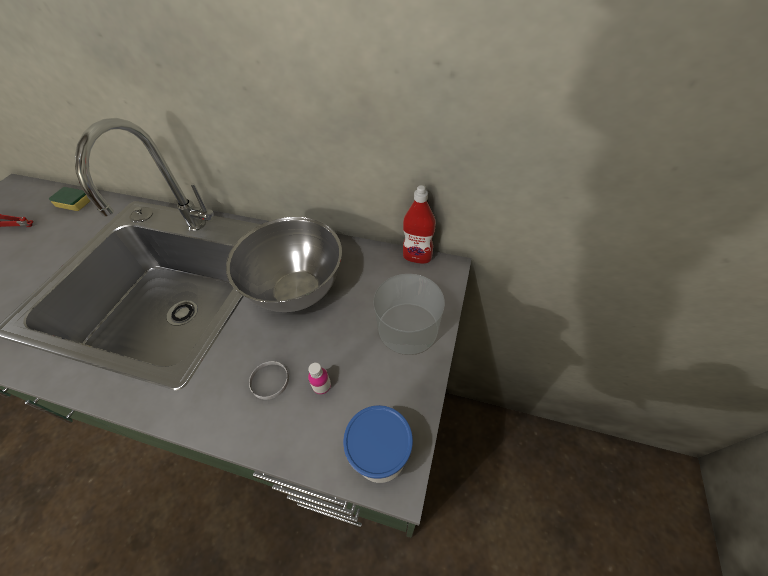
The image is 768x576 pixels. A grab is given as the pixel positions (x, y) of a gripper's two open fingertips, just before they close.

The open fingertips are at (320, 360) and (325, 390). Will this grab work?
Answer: Yes

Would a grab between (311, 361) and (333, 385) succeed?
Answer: Yes

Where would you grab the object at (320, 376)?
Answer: [[299, 372], [336, 380]]

